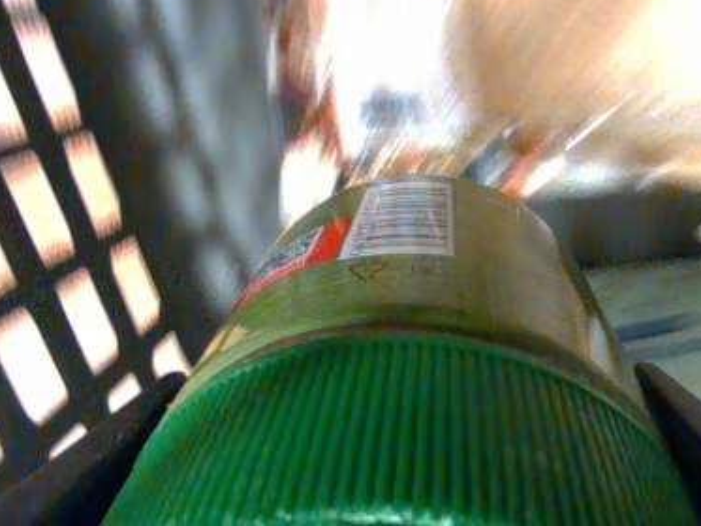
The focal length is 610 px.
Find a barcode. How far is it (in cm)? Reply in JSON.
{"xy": [405, 213], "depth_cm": 9.5}
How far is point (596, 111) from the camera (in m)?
0.164
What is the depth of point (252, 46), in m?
0.189
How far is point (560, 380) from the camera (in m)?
0.070
